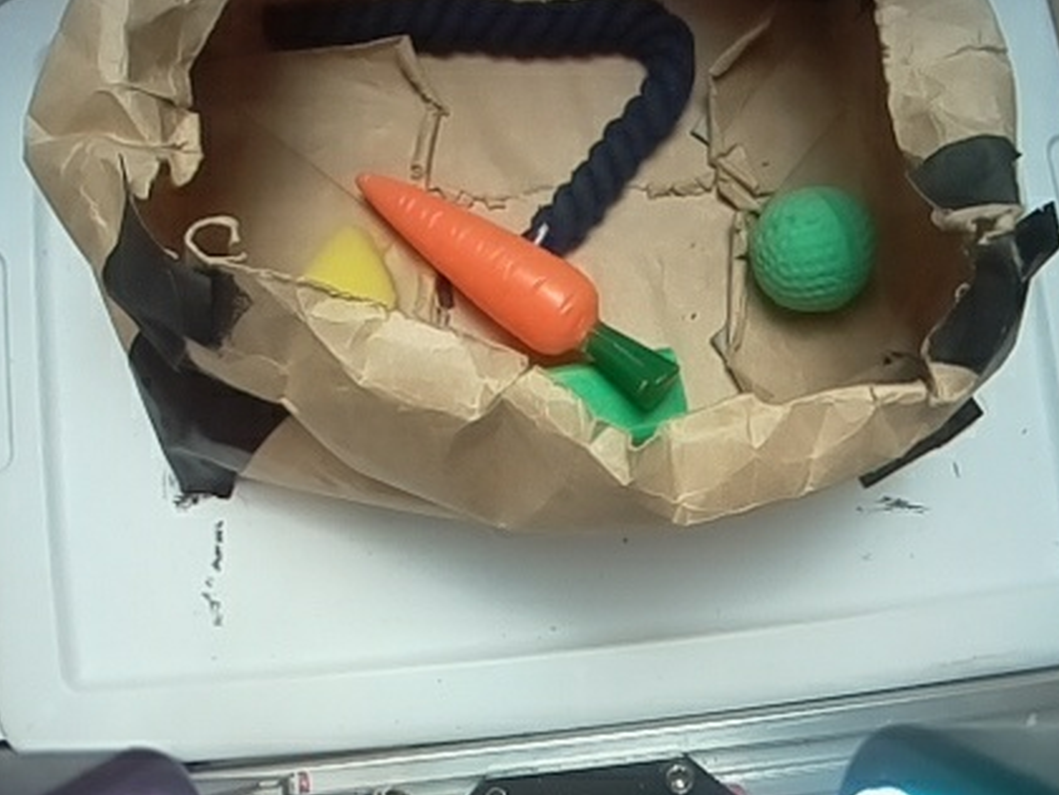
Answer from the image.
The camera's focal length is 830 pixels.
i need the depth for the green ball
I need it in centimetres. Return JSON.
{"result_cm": 26}
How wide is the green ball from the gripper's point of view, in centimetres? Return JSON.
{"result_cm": 4}
